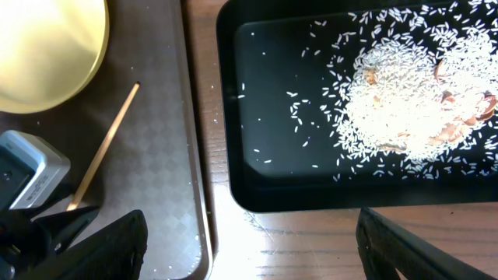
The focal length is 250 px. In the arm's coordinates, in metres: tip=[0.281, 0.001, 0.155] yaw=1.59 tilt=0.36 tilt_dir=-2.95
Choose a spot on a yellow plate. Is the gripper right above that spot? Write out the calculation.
Yellow plate: at (54, 30)
Spot straight below the gripper: (258, 161)
Error right in the picture ~ -0.210 m
Error up in the picture ~ 0.135 m
Picture right, in the arm's axes = (cos(yaw), sin(yaw)) = (cos(1.59), sin(1.59)) = (-0.019, 1.000)
Picture up, in the arm's axes = (-sin(yaw), cos(yaw)) = (-1.000, -0.019)
Move = error right * picture right + error up * picture up = -0.210 * (-0.019, 1.000) + 0.135 * (-1.000, -0.019) = (-0.131, -0.213) m
Goal = tip + move = (0.281, 0.001) + (-0.131, -0.213) = (0.150, -0.212) m
Length of the move = sqrt((-0.131)**2 + (-0.213)**2) = 0.250 m
Lined up (within 0.02 m)? 0.250 >= 0.02, so no
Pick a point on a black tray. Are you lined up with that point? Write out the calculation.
Black tray: at (278, 186)
Spot straight below the gripper: (258, 161)
Error right in the picture ~ 0.023 m
Error up in the picture ~ -0.025 m
Picture right, in the arm's axes = (cos(yaw), sin(yaw)) = (cos(1.59), sin(1.59)) = (-0.019, 1.000)
Picture up, in the arm's axes = (-sin(yaw), cos(yaw)) = (-1.000, -0.019)
Move = error right * picture right + error up * picture up = 0.023 * (-0.019, 1.000) + (-0.025) * (-1.000, -0.019) = (0.025, 0.023) m
Goal = tip + move = (0.281, 0.001) + (0.025, 0.023) = (0.306, 0.024) m
Length of the move = sqrt(0.025**2 + 0.023**2) = 0.034 m
Lined up (within 0.02 m)? 0.034 >= 0.02, so no
